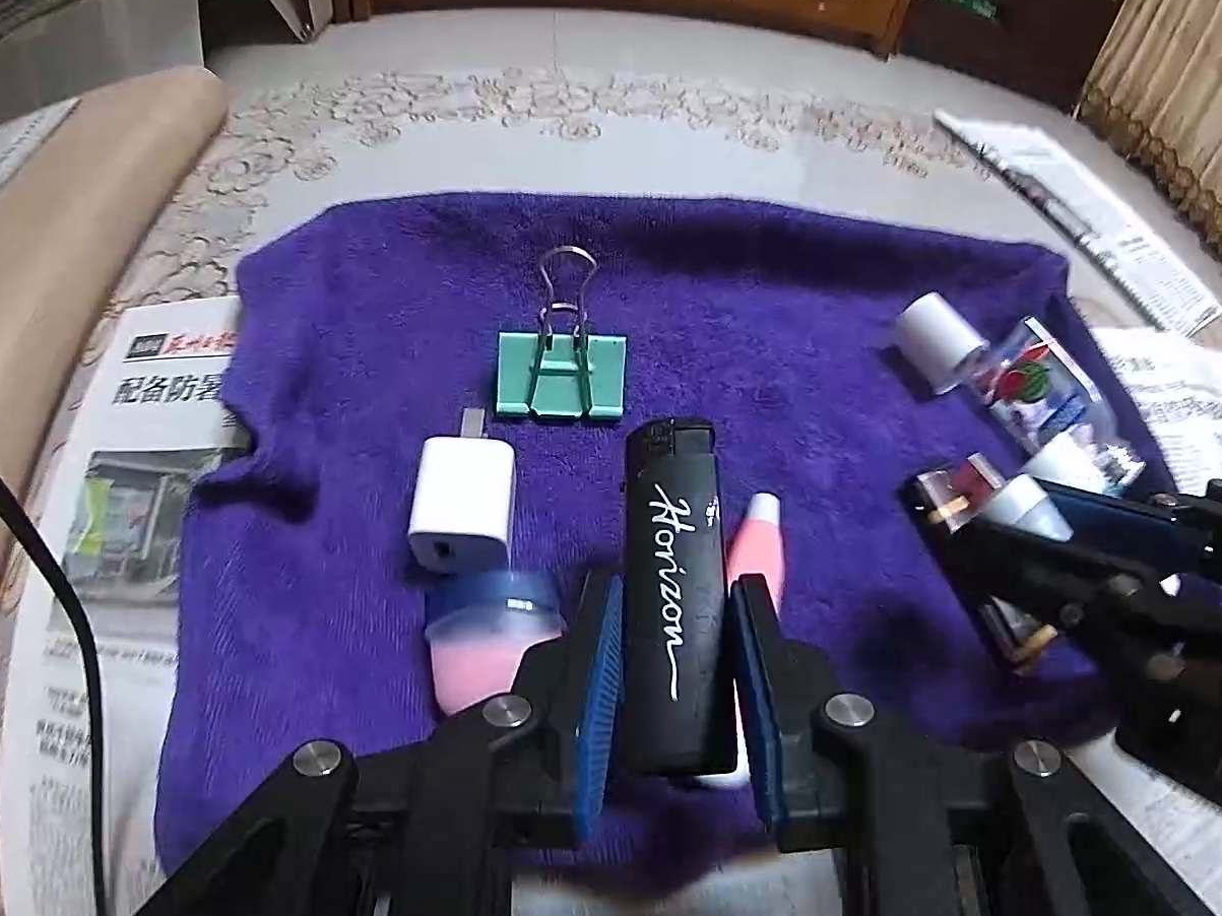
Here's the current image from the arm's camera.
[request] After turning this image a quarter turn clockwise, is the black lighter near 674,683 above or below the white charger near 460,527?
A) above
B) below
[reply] B
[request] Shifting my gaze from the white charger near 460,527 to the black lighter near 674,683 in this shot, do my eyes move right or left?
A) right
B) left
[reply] A
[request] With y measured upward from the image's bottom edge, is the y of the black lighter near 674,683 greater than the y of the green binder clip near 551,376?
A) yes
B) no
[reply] B
